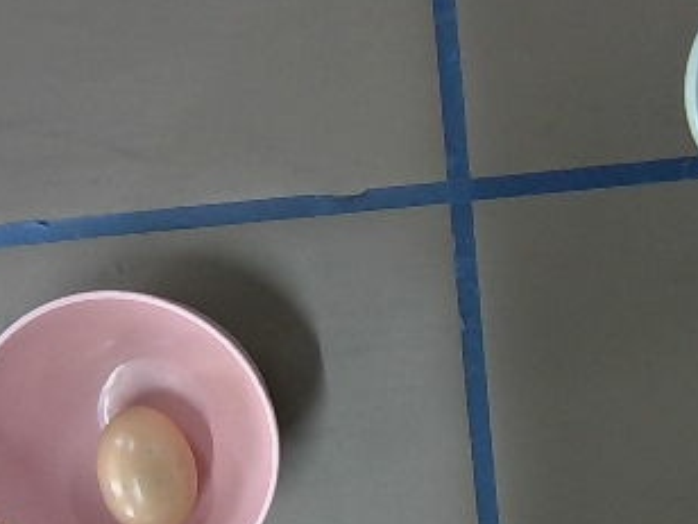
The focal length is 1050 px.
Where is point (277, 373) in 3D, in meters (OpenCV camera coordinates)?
(-0.033, 0.051, 0.482)

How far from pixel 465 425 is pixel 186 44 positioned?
210mm

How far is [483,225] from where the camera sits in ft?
1.52

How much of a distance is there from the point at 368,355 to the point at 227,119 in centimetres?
12.2

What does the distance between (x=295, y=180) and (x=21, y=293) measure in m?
0.14

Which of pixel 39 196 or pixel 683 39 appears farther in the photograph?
pixel 39 196

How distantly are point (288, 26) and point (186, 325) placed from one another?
136mm

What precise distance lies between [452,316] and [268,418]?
97 millimetres

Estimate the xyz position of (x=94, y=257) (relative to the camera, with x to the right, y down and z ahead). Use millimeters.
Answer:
(-115, -2, 483)

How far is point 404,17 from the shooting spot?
453 millimetres

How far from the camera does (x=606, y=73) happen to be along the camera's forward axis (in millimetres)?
448

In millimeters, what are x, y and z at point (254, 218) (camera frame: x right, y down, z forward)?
(-42, -19, 473)

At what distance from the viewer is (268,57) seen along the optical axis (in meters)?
0.46

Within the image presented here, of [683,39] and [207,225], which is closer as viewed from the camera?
[683,39]

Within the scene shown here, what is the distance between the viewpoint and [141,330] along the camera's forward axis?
1.510 ft

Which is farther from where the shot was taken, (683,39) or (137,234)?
(137,234)

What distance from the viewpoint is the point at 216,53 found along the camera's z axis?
18.23 inches

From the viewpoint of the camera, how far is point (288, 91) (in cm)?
46.2

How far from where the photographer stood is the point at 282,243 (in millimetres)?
473

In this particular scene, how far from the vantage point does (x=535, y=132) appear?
17.90 inches

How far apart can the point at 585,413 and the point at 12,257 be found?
271mm
